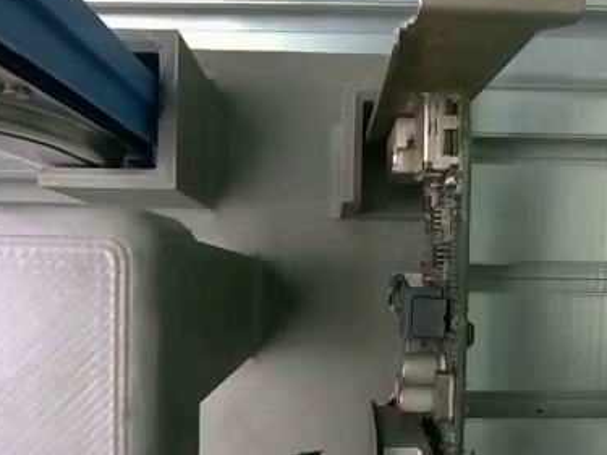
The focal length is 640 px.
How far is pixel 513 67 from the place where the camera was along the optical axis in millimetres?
197

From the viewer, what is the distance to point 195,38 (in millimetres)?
205

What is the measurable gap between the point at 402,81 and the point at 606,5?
0.12 metres

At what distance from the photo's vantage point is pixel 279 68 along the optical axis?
0.647 feet

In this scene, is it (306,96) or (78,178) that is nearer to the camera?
(78,178)

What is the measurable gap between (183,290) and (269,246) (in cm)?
13.2

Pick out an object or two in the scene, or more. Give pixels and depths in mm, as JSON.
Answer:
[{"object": "gpu", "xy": [437, 305], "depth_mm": 119}]

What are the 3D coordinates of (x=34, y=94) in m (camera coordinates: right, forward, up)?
(-0.044, 0.112, 0.022)

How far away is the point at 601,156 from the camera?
7.58 inches

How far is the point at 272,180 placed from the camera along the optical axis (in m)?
0.20

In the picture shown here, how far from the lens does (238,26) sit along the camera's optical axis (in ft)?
0.67

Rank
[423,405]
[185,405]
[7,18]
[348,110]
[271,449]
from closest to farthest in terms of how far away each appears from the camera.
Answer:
[185,405], [7,18], [423,405], [348,110], [271,449]

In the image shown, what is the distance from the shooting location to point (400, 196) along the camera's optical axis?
179 mm

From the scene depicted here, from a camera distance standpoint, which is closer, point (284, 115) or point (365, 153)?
point (365, 153)

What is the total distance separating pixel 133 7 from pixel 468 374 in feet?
0.50

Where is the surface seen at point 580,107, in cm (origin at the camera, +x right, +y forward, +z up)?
(8.5, 19.4, 3.7)

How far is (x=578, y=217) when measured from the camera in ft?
0.63

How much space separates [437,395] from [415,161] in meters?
0.05
